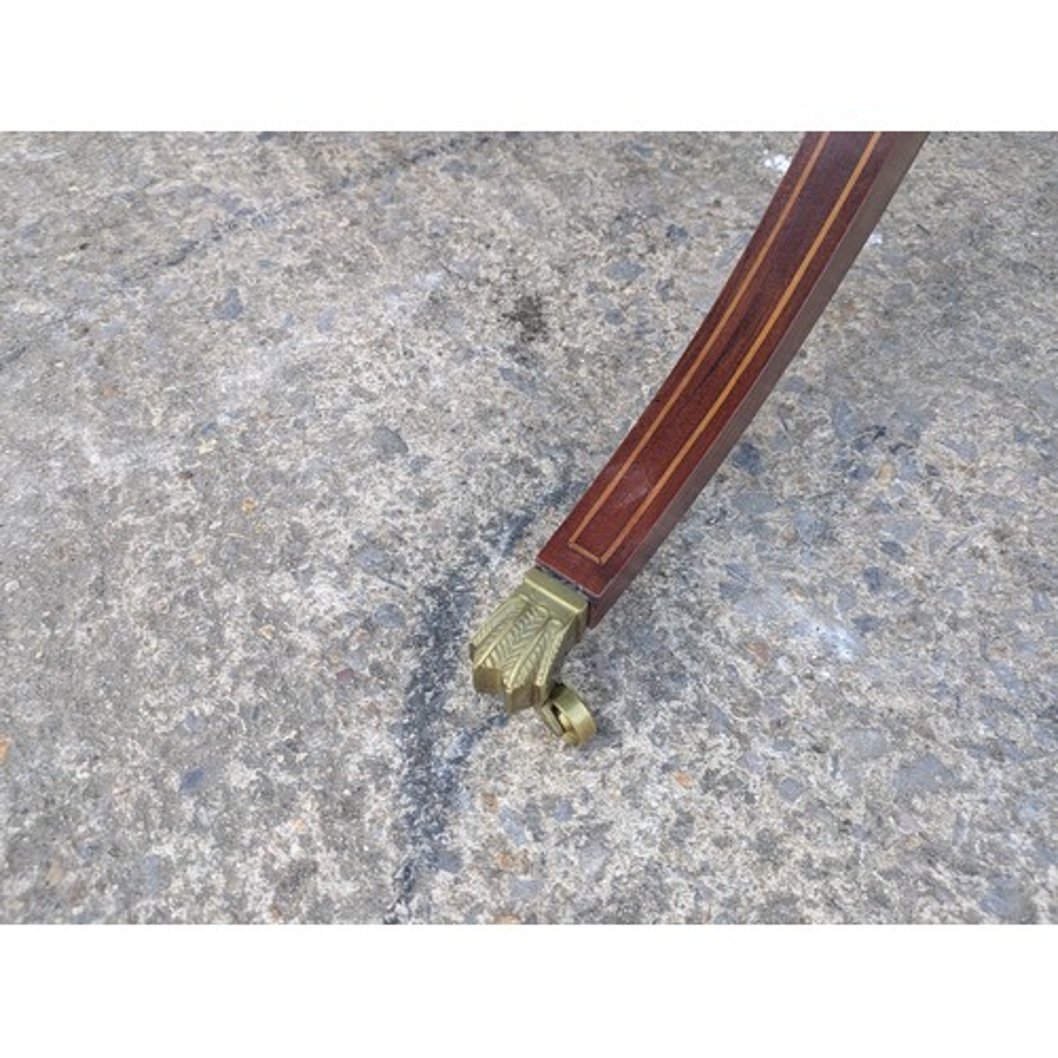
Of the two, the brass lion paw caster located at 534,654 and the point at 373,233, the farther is the point at 373,233.
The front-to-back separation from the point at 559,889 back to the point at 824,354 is 163 mm.
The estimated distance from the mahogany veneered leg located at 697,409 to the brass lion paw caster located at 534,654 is 127 mm.
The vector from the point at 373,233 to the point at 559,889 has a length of 372 mm.
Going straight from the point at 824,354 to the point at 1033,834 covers 259 mm.
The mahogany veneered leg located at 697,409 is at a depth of 875 mm.
